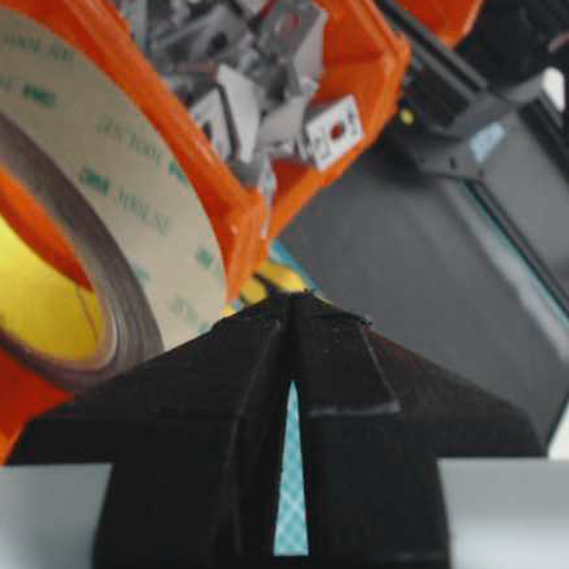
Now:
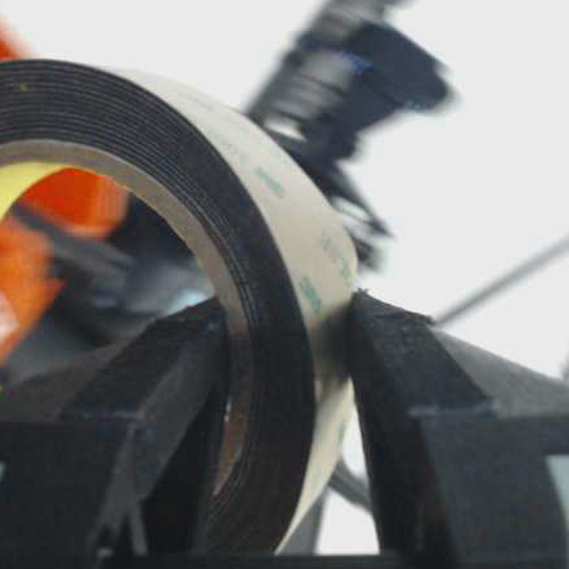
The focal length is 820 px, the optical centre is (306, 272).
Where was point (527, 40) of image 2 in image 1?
out of view
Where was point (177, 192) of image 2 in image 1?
moved
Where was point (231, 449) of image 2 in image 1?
moved
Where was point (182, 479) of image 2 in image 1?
on the gripper
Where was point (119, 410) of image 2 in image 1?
on the gripper
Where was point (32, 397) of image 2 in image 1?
on the gripper
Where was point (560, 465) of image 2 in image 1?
on the gripper
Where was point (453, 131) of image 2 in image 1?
out of view
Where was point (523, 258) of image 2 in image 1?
out of view
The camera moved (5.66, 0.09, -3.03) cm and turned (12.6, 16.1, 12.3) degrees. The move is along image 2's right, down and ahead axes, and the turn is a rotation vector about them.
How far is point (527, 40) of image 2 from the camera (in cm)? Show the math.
In image 1: out of view, so can't triangulate
Depth ≈ 95.9 cm
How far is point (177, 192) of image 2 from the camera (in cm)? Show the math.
In image 1: it moved, so can't triangulate
Depth ≈ 13.5 cm
